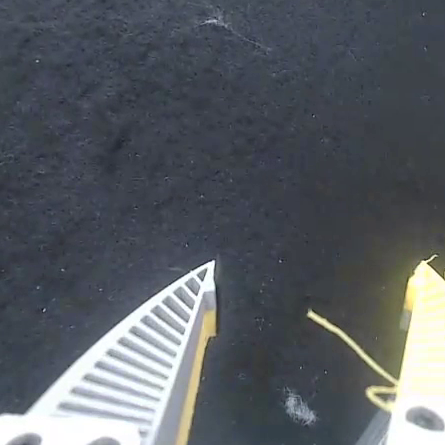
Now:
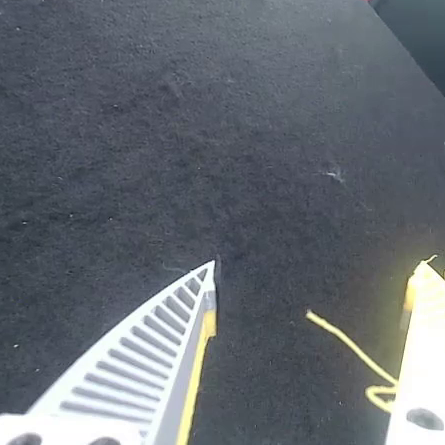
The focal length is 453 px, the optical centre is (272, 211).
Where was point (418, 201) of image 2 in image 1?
[326, 24]
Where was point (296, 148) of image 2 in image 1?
[161, 5]
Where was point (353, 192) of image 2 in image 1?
[245, 35]
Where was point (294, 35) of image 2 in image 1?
out of view
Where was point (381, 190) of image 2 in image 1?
[279, 24]
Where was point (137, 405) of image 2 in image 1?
on the gripper
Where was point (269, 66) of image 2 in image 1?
out of view
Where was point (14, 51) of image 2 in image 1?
out of view
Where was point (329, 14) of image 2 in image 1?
out of view
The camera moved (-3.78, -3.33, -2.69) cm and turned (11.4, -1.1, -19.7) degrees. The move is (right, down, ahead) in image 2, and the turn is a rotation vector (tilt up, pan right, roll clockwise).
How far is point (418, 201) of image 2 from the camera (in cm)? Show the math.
Match in image 1: (326, 24)
Lens distortion: small
With the camera's turn undone = (326, 24) rotated by (-11.4, 1.1, 19.7) degrees = (374, 149)
Parallax in y = 149 - 201 = -52 px
Pixels from centre = 149 - 211 = -62 px
Depth = (focal length × move down - pixels from centre × move ahead) / parallax = (453 × (-3.33) - (-62) × (-2.69)) / (-52) = (-1508.49 - 166.78) / (-52) = -1675.27 / (-52) = 32.2 cm
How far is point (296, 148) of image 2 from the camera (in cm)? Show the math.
Match in image 1: (161, 5)
Lens distortion: small
With the camera's turn undone = (161, 5) rotated by (-11.4, 1.1, 19.7) degrees = (233, 84)
Parallax in y = 84 - 148 = -64 px
Pixels from centre = 84 - 211 = -127 px
Depth = (focal length × move down - pixels from centre × move ahead) / parallax = (453 × (-3.33) - (-127) × (-2.69)) / (-64) = (-1508.49 - 341.63) / (-64) = -1850.12 / (-64) = 28.9 cm
